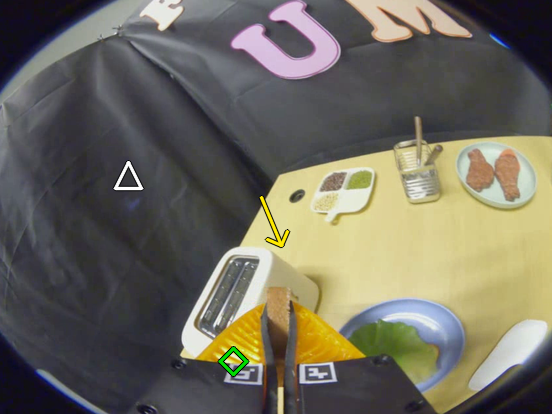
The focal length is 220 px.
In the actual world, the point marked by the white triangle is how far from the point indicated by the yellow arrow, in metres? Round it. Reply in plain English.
Approximately 0.56 m.

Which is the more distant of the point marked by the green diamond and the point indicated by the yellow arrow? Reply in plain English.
I think the point indicated by the yellow arrow.

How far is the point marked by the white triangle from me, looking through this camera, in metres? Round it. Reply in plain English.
Roughly 0.59 m.

